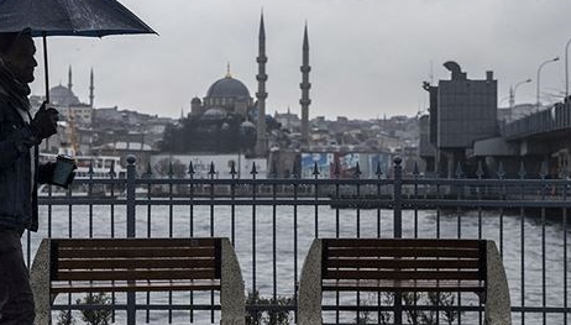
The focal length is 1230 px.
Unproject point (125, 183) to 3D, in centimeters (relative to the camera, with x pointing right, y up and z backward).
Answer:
(-145, -19, -1118)

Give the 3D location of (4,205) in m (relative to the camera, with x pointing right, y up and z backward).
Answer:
(-1.61, -0.25, -7.05)

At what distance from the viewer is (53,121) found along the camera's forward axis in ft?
22.7

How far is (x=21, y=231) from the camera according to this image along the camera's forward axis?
23.8 feet

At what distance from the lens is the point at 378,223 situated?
11.1 m

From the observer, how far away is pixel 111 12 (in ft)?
25.8

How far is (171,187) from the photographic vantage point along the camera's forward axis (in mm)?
11220

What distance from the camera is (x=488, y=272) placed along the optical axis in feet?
34.5

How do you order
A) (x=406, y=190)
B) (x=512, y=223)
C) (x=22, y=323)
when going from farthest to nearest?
(x=512, y=223) > (x=406, y=190) > (x=22, y=323)

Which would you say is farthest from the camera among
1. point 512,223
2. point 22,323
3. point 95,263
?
point 512,223

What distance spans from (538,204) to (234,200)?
2.74m

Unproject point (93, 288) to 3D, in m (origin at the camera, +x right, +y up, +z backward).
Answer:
(-1.55, -1.02, -10.00)

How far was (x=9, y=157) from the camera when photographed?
6882 mm

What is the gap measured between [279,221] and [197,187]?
49.2m

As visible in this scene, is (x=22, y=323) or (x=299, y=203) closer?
(x=22, y=323)

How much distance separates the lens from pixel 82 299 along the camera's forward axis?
2057 cm

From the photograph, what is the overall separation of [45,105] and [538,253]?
34.9m

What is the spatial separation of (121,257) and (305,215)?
5838 cm

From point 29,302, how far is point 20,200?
59 centimetres

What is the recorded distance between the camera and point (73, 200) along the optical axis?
11.2 m

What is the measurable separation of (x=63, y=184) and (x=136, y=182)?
3.49 metres

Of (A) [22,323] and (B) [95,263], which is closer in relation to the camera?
(A) [22,323]
